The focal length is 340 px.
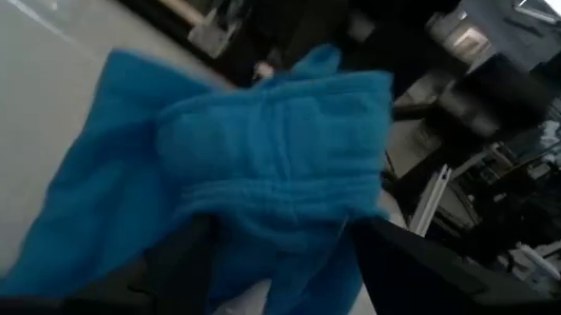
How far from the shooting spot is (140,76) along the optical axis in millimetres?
131

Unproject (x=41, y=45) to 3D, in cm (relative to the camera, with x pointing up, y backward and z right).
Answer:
(10.6, -31.3, -22.6)

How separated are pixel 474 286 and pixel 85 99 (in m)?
0.329

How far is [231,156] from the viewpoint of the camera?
105 millimetres

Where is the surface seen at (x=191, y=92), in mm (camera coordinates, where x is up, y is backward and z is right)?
(25, -131, -34)

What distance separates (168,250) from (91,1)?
1.541 ft

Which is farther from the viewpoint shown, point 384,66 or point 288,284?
point 384,66

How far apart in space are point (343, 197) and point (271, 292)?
40mm

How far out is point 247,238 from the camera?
104 mm

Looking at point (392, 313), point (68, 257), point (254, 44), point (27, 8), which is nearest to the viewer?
point (392, 313)

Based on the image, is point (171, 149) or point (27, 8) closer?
point (171, 149)

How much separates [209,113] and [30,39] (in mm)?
306

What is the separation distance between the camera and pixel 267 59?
0.511m

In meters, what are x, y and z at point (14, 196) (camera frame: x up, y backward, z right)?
(-0.024, -0.202, -0.167)

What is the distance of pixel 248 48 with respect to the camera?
50.3cm

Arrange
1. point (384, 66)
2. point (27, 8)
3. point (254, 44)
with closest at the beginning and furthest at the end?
point (384, 66)
point (27, 8)
point (254, 44)

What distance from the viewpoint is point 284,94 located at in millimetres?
110

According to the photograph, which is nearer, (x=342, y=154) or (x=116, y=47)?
(x=342, y=154)

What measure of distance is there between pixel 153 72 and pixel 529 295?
13.0cm

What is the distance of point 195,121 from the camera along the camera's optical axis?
109 mm

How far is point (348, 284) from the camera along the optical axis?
4.65 inches

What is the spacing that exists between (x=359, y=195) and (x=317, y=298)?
44 millimetres

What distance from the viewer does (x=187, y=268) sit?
7.6 cm
